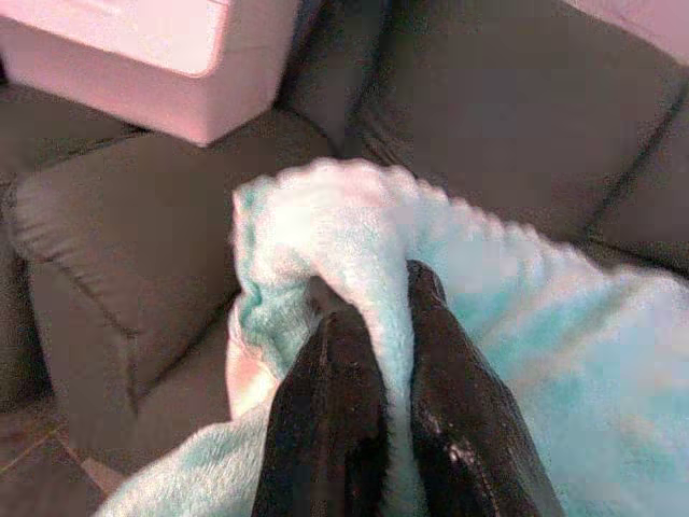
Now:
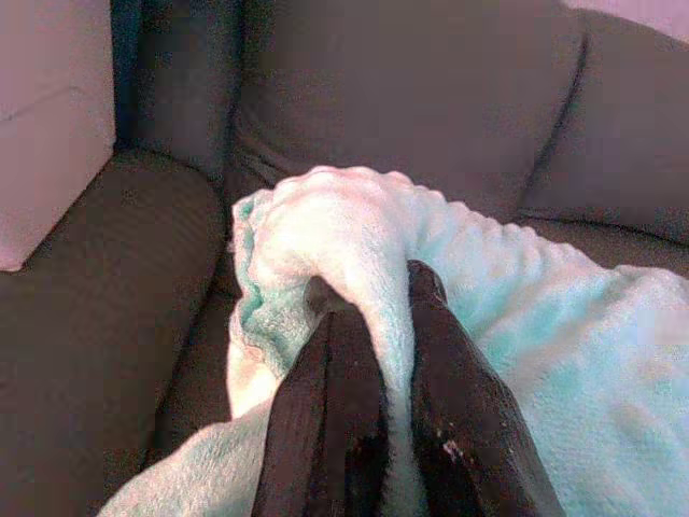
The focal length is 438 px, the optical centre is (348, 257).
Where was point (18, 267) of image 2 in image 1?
[205, 148]
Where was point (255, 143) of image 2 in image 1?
[373, 121]
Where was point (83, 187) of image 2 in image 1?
[250, 119]
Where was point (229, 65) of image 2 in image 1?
[371, 60]
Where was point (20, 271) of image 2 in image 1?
[205, 150]
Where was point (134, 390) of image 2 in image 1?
hidden
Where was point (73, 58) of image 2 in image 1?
[270, 32]
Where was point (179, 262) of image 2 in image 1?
hidden
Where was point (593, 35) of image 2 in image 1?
out of view
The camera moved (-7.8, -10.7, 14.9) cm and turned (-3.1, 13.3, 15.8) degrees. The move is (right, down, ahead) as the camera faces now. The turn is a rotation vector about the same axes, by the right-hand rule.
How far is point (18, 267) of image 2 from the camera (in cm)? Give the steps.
In image 1: (205, 148)
Lens distortion: small
Corrected for the turn = (205, 148) rotated by (3.1, -13.3, -15.8) degrees = (46, 172)
Shift in y = 172 − 267 = -95 px
Pixels from centre = 172 − 257 = -85 px
Depth = (focal length × move down − pixels from centre × move ahead) ÷ shift = (438 × (-10.7) − (-85) × 14.9) ÷ (-95) = (-4686.6 − (-1266.5)) ÷ (-95) = -3420.1 ÷ (-95) = 36.0 cm
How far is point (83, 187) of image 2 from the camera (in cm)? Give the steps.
In image 1: (250, 119)
Lens distortion: small
Corrected for the turn = (250, 119) rotated by (3.1, -13.3, -15.8) degrees = (91, 129)
Shift in y = 129 − 187 = -58 px
Pixels from centre = 129 − 257 = -128 px
Depth = (focal length × move down − pixels from centre × move ahead) ÷ shift = (438 × (-10.7) − (-128) × 14.9) ÷ (-58) = (-4686.6 − (-1907.2)) ÷ (-58) = -2779.4 ÷ (-58) = 47.9 cm
